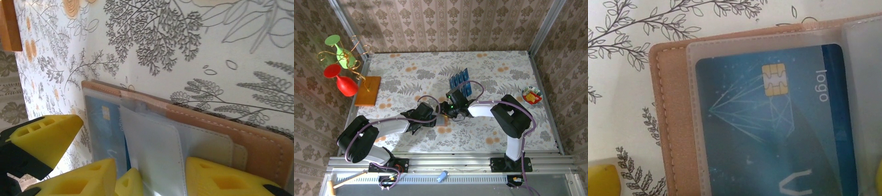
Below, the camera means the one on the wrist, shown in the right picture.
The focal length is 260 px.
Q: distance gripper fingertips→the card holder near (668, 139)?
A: I'd put it at 33 mm.
